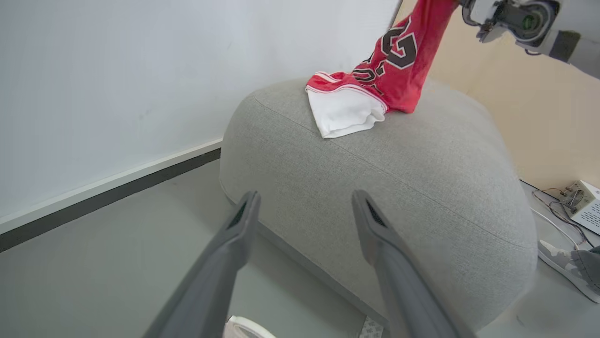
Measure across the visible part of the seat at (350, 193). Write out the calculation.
Actual span ≈ 54.9 cm
Endpoints: (219, 179), (531, 214)
Span in pixels = √((531 − 219)² + (214 − 179)²) = 314 px
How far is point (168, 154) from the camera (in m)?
0.596
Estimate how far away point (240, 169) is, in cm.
43.3
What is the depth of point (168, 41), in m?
0.449
